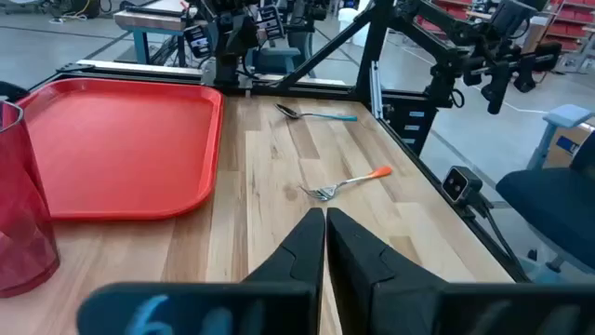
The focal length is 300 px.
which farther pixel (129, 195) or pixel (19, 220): pixel (129, 195)
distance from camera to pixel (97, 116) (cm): 56.8
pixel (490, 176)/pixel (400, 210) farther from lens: pixel (490, 176)
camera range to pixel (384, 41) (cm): 75.3
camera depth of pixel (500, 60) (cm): 74.2
